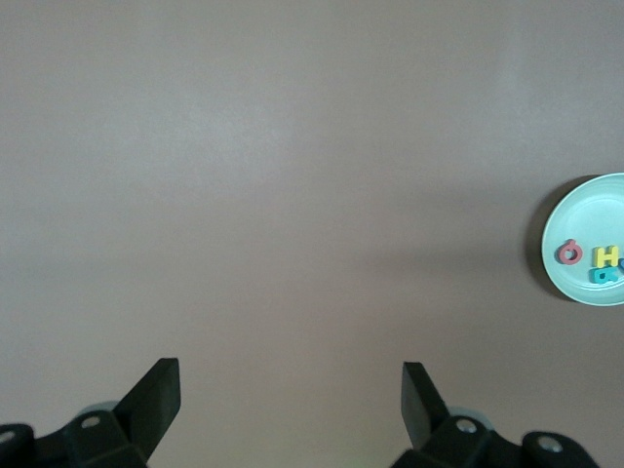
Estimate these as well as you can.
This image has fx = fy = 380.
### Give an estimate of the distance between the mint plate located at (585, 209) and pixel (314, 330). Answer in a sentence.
Pixel (314, 330) lies at a distance from the mint plate located at (585, 209) of about 17.9 inches.

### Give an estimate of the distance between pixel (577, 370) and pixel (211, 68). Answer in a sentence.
Pixel (211, 68) lies at a distance from pixel (577, 370) of about 29.4 inches.

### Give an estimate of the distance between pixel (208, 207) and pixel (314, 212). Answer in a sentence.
Pixel (314, 212) lies at a distance from pixel (208, 207) of about 6.5 inches.

